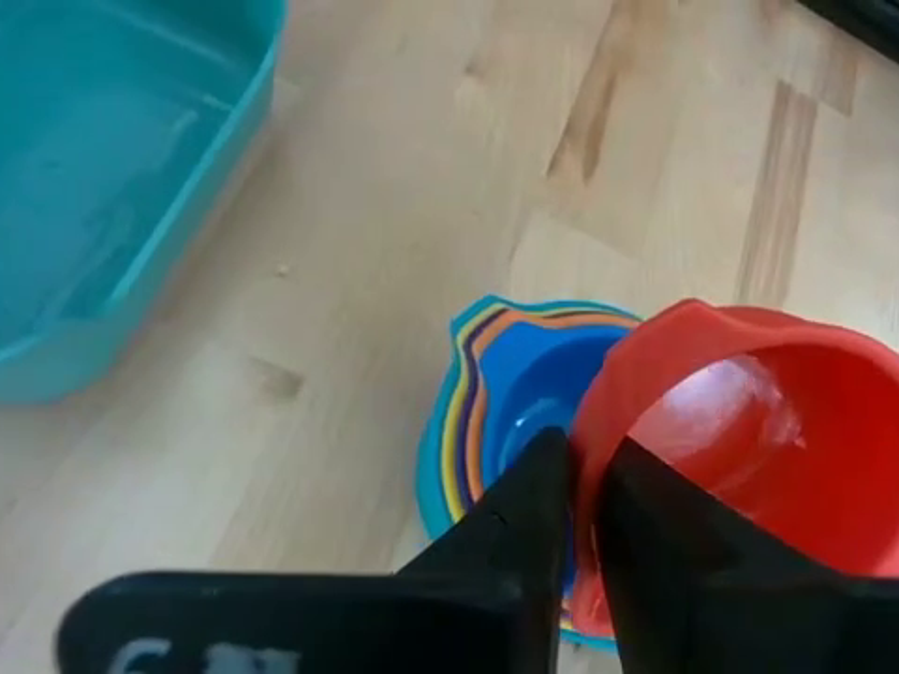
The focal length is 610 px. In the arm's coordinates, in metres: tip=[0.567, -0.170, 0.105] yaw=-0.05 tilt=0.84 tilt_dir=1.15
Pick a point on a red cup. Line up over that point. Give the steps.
Red cup: at (768, 399)
Going straight down, the gripper lands at: (574, 449)
Error right in the picture ~ 0.039 m
Error up in the picture ~ 0.011 m
Picture right, in the arm's axes = (cos(yaw), sin(yaw)) = (cos(-0.05), sin(-0.05)) = (0.999, -0.050)
Picture up, in the arm's axes = (-sin(yaw), cos(yaw)) = (0.050, 0.999)
Move = error right * picture right + error up * picture up = 0.039 * (0.999, -0.050) + 0.011 * (0.050, 0.999) = (0.040, 0.009) m
Goal = tip + move = (0.567, -0.170) + (0.040, 0.009) = (0.607, -0.161) m
Distance to move = sqrt(0.040**2 + 0.009**2) = 0.041 m
Already lined up (within 0.02 m)? 0.041 >= 0.02, so no
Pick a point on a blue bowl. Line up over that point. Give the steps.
Blue bowl: at (94, 100)
Going straight down, the gripper lands at: (574, 449)
Error right in the picture ~ -0.123 m
Error up in the picture ~ 0.125 m
Picture right, in the arm's axes = (cos(yaw), sin(yaw)) = (cos(-0.05), sin(-0.05)) = (0.999, -0.050)
Picture up, in the arm's axes = (-sin(yaw), cos(yaw)) = (0.050, 0.999)
Move = error right * picture right + error up * picture up = -0.123 * (0.999, -0.050) + 0.125 * (0.050, 0.999) = (-0.117, 0.131) m
Goal = tip + move = (0.567, -0.170) + (-0.117, 0.131) = (0.450, -0.039) m
Distance to move = sqrt((-0.117)**2 + 0.131**2) = 0.176 m
Already lined up (within 0.02 m)? 0.176 >= 0.02, so no
